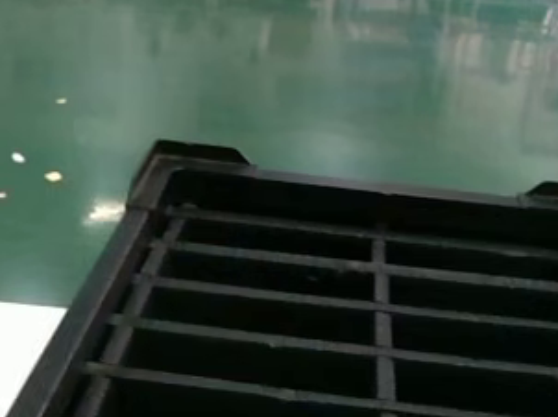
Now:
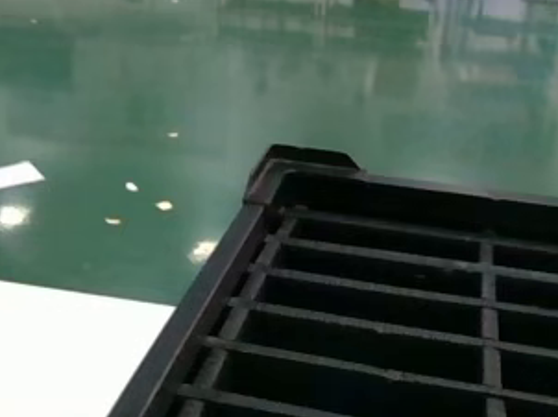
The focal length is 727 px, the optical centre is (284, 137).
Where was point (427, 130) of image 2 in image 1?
[321, 92]
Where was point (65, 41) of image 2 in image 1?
out of view
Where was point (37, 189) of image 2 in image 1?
out of view
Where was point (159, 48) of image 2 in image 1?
[44, 8]
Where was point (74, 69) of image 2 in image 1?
out of view
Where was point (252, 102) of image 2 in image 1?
[144, 65]
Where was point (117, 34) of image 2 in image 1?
out of view
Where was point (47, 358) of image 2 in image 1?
out of view
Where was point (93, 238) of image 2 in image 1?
out of view
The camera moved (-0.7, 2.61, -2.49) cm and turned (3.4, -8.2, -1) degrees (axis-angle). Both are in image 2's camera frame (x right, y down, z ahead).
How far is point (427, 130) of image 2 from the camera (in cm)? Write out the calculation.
In image 1: (321, 92)
Lens distortion: small
Corrected for the turn = (321, 92) rotated by (-3.4, 8.2, 1) degrees = (427, 136)
Parallax in y = 136 − 130 = 6 px, too small to triangulate
Depth ≈ 315.2 cm
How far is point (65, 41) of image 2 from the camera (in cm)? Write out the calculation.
In image 1: out of view, so can't triangulate
Depth ≈ 419.1 cm
